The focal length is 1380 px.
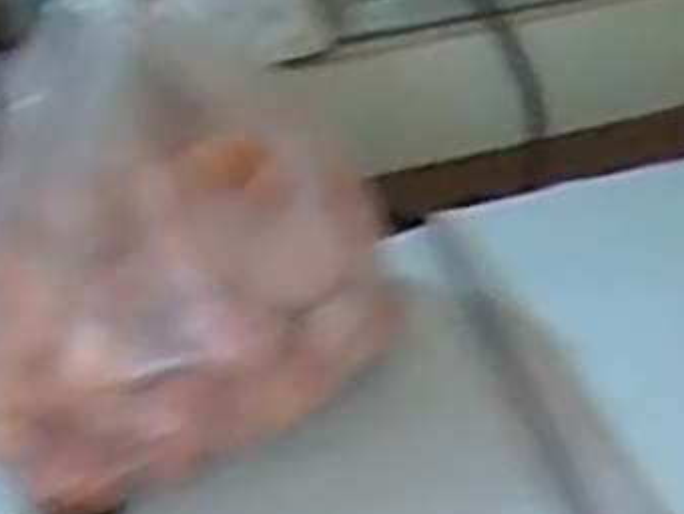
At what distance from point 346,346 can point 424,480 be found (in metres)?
0.095

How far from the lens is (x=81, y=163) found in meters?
0.721

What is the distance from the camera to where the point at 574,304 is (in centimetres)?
104.8

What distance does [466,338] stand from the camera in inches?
33.22

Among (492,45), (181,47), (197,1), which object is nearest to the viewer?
(181,47)

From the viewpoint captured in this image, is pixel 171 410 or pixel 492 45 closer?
pixel 171 410

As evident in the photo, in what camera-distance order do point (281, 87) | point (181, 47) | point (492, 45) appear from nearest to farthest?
point (181, 47)
point (281, 87)
point (492, 45)

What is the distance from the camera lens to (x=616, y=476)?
0.715 meters

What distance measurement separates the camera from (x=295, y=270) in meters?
0.743

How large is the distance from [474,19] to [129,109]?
451mm

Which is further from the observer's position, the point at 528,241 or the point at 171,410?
the point at 528,241

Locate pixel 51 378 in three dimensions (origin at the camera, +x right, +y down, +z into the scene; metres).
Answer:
(-0.154, 0.064, 0.761)

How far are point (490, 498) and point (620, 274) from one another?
1.043 ft

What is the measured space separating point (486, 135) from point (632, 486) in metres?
0.510

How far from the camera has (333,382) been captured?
2.654ft

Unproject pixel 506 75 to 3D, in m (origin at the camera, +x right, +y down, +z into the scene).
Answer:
(0.135, -0.149, 1.129)

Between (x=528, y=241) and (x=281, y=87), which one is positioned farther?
(x=528, y=241)

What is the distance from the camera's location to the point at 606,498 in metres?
0.713

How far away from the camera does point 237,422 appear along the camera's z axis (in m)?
0.789

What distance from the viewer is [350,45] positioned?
1.106 metres

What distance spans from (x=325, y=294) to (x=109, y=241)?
0.117 meters

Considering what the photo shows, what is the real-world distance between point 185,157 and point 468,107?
465 millimetres

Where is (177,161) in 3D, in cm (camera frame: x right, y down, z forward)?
(-8.4, -4.9, 71.9)
